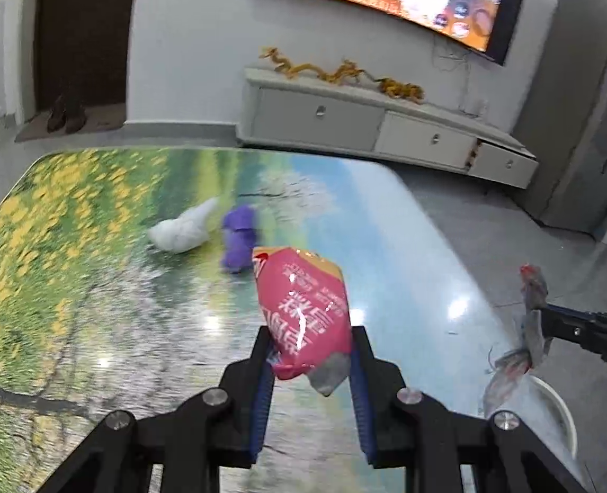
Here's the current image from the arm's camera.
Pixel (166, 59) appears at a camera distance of 50 inches.
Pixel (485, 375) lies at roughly 9 inches from the camera.
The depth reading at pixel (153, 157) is 16 inches.
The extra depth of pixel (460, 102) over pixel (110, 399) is 60 inches.
